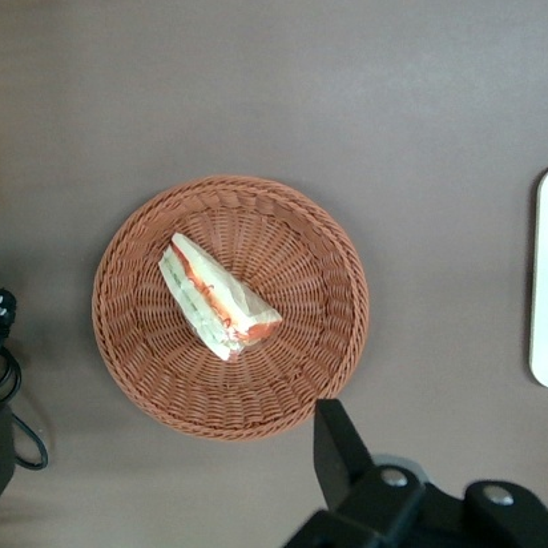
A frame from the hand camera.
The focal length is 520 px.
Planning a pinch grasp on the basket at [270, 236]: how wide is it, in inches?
11.5 in.
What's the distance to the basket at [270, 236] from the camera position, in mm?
574 mm.
